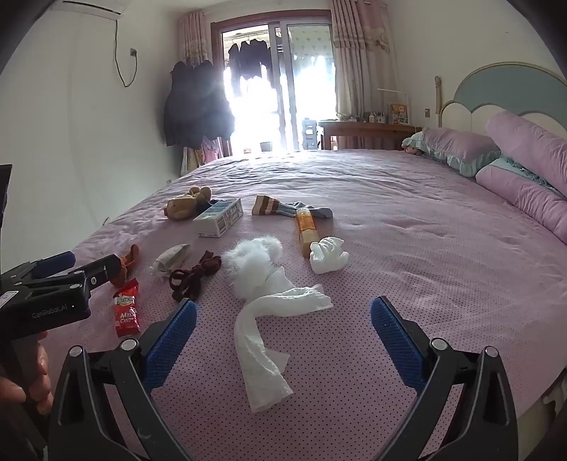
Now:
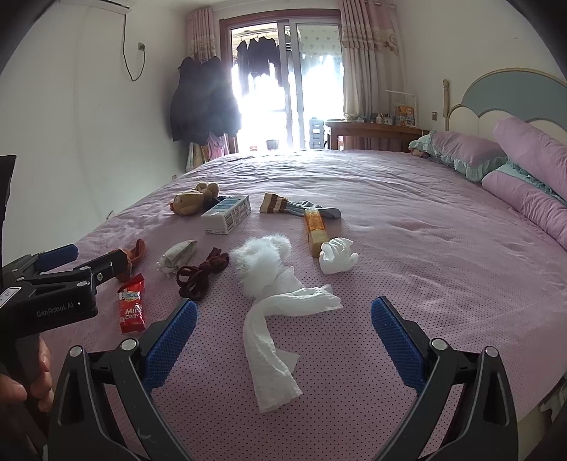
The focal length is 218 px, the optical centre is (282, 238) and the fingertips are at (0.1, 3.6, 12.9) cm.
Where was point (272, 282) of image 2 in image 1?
[263, 283]
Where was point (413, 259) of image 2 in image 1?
[405, 256]
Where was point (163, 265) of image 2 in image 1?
[156, 269]
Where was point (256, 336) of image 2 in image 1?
[246, 337]
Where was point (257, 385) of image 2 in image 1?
[249, 385]
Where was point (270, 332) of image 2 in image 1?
[262, 332]
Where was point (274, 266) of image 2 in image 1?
[264, 267]
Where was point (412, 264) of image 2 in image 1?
[405, 261]
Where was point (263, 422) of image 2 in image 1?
[255, 421]
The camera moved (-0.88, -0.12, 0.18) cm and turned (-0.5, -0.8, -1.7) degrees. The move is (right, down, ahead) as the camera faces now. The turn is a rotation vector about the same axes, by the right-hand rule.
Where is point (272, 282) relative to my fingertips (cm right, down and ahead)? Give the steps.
Match in image 1: (263, 283)
Lens distortion: small
With the camera's turn undone = (263, 283) rotated by (0.5, 0.8, 1.7) degrees = (265, 280)
Shift in x = 265 − 272 = -7 px, too small to triangulate
Estimated depth ≈ 23.1 cm
Right of the camera = (x − centre x) × depth ÷ focal length = (272 − 282) × 23.1 ÷ 218 = -1.1 cm
Down from the camera = (y − centre y) × depth ÷ focal length = (282 − 238) × 23.1 ÷ 218 = 4.7 cm
Offset = (right, down, depth) − fingertips = (-1.1, 4.7, 23.1) − (0.1, 3.6, 12.9) = (-1.2, 1.1, 10.2) cm
If I closed now, would that point be between the fingertips? no
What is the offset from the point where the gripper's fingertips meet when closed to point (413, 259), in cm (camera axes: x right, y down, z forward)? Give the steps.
Match in image 1: (405, 256)
Lens distortion: too large to triangulate
Estimated depth ≈ 29.7 cm
Right of the camera ≈ 20.5 cm
Down from the camera ≈ 3.3 cm
Offset = (right, down, depth) − fingertips = (20.5, 3.3, 29.7) − (0.1, 3.6, 12.9) = (20.4, -0.3, 16.8) cm
If I closed now, would that point be between the fingertips? no
